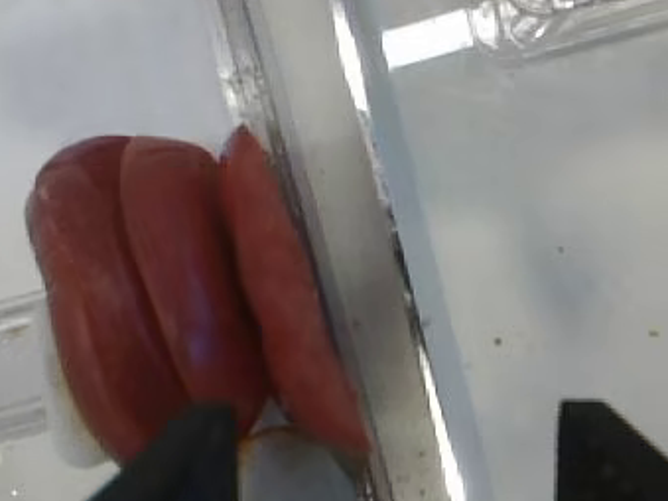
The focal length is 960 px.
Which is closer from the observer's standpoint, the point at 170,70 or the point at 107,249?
the point at 107,249

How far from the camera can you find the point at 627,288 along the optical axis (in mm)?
256

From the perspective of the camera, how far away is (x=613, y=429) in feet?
0.350

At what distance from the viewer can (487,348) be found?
0.259m

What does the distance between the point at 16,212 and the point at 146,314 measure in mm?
82

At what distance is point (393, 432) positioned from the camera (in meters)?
0.264

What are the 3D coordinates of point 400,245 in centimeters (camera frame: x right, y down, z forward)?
(1.8, -0.1, 25.9)

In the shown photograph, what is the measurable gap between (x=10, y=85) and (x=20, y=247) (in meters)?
0.043

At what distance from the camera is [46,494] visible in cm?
27.0

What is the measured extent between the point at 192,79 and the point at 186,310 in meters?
0.083

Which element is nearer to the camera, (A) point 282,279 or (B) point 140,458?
(B) point 140,458

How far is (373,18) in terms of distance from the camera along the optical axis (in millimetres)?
255

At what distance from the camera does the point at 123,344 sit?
0.661ft

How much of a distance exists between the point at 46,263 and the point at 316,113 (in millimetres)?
87

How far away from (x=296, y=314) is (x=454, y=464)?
3.32 inches

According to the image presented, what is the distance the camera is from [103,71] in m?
0.263

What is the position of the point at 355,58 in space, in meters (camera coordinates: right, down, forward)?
(0.006, -0.051, 0.257)

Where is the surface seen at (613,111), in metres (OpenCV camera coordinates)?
(0.074, -0.037, 0.253)

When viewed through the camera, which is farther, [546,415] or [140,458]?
[546,415]

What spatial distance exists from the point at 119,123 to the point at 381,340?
0.091 metres

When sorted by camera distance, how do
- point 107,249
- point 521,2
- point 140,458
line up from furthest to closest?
point 521,2 → point 107,249 → point 140,458

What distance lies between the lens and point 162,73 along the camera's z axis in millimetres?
262

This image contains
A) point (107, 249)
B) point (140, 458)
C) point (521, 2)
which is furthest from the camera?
point (521, 2)
